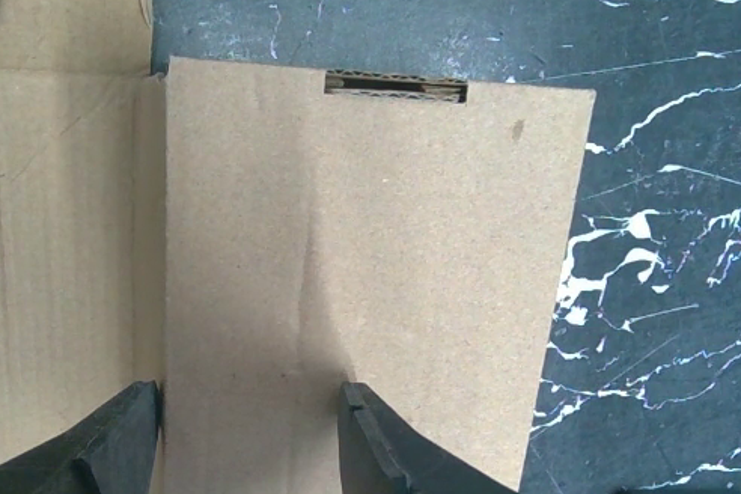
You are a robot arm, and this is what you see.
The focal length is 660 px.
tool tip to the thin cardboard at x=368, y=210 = 5.0 cm.
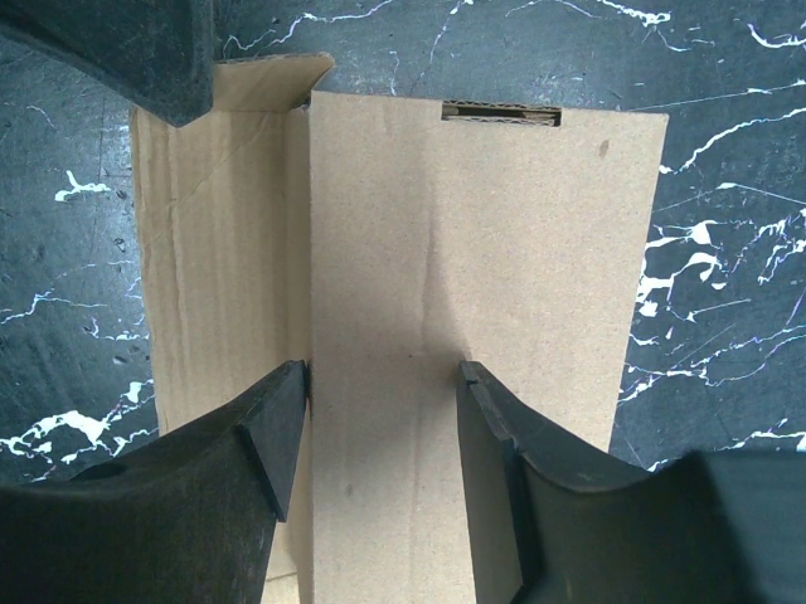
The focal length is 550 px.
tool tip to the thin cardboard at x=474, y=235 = 4.5 cm.
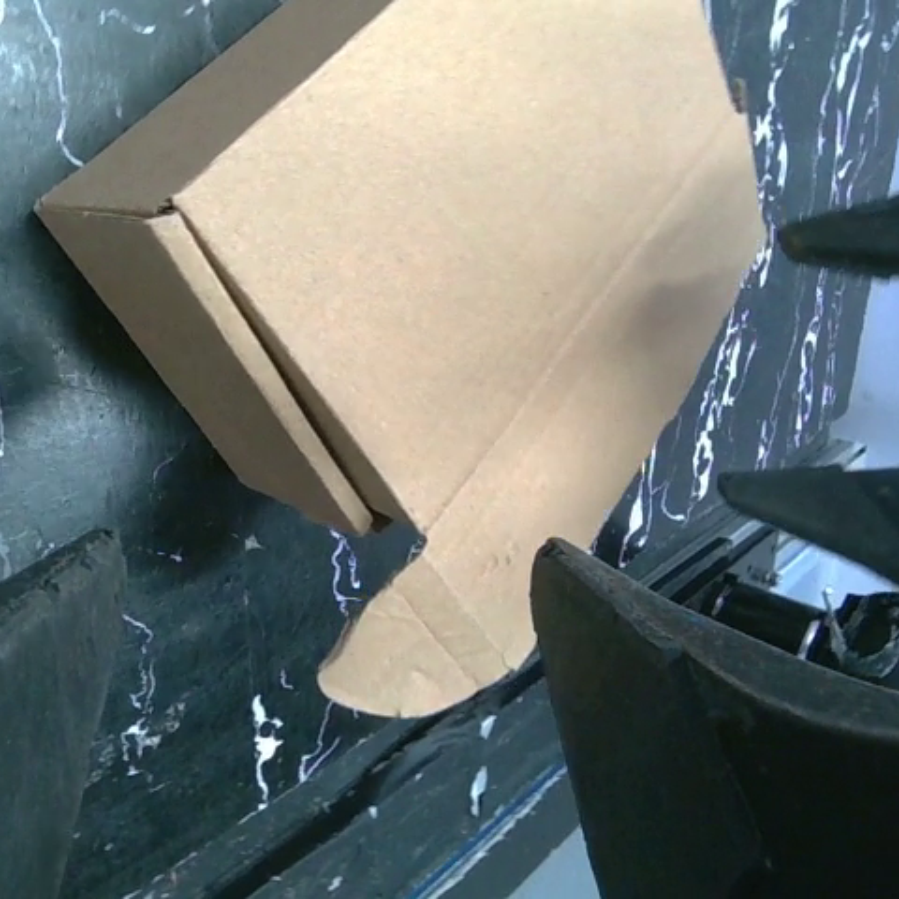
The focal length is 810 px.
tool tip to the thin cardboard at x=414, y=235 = 7.1 cm.
